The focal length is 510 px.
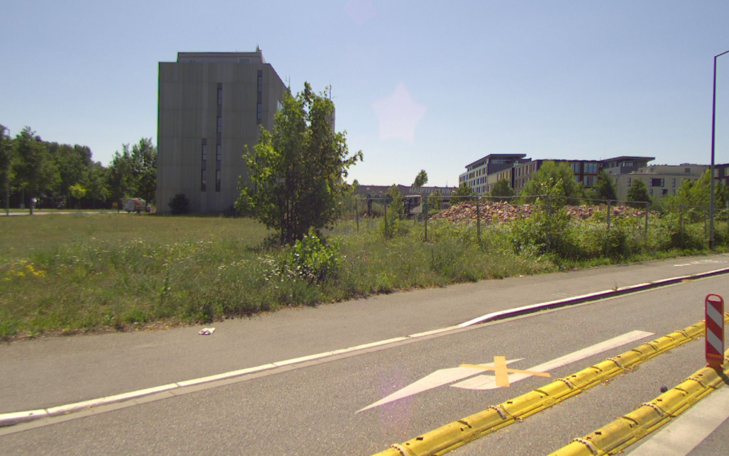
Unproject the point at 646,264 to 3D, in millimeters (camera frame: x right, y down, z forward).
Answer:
(8553, 1061, 15669)

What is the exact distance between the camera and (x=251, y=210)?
16.3 m

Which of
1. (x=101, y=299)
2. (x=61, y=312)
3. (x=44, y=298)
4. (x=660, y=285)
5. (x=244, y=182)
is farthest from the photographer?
(x=244, y=182)

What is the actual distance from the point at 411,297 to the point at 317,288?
168cm

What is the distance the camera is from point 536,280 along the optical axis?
1133 cm

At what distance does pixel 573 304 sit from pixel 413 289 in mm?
2805

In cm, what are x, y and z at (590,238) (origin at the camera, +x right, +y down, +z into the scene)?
(710, 30, 1621)

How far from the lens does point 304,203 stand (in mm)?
16799

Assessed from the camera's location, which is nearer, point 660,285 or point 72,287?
point 72,287

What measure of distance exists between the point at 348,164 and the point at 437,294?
872cm

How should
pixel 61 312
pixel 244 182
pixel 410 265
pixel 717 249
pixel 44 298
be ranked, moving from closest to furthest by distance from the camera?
1. pixel 61 312
2. pixel 44 298
3. pixel 410 265
4. pixel 244 182
5. pixel 717 249

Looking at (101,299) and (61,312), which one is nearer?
(61,312)

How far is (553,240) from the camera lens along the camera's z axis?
1454 cm

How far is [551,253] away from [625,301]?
464 centimetres

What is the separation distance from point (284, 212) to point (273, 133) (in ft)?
8.77

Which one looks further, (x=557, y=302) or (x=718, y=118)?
(x=718, y=118)

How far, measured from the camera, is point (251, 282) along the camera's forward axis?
27.3ft

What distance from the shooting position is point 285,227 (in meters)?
17.0

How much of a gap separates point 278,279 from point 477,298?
135 inches

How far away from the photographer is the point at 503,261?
12703 millimetres

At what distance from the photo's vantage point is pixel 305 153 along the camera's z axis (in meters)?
16.6

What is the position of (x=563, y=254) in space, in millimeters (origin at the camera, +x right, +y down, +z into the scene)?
(5748, 726, 14889)

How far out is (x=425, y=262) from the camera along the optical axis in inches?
469
